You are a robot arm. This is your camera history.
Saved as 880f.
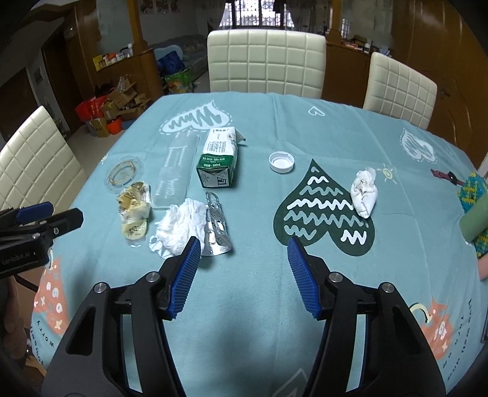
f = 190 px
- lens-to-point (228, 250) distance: 0.20 m
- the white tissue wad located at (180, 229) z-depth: 0.20 m
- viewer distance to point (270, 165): 0.29 m
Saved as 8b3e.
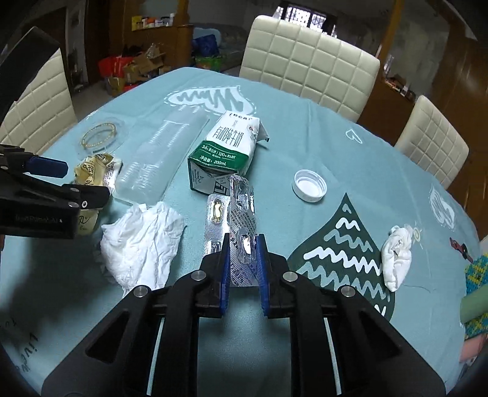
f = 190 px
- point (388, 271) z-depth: 0.14 m
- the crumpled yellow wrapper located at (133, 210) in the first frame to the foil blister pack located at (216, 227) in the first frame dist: 0.11 m
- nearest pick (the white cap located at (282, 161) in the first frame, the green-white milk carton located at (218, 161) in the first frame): the green-white milk carton
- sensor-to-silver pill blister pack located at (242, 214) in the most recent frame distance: 0.12 m
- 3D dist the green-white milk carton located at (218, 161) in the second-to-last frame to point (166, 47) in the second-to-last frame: 2.78 m
